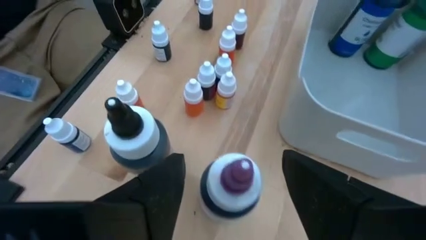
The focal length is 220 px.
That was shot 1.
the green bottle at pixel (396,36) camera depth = 229 mm
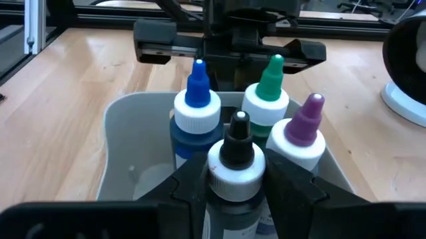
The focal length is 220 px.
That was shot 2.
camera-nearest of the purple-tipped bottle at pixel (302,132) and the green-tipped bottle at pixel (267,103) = The purple-tipped bottle
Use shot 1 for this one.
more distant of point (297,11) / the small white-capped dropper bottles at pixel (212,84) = Point (297,11)
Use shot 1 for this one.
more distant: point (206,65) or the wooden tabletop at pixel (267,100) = The wooden tabletop at pixel (267,100)
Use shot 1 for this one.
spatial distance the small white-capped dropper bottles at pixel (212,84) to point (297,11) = 198 mm
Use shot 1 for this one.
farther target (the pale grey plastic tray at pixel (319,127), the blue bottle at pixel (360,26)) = The blue bottle
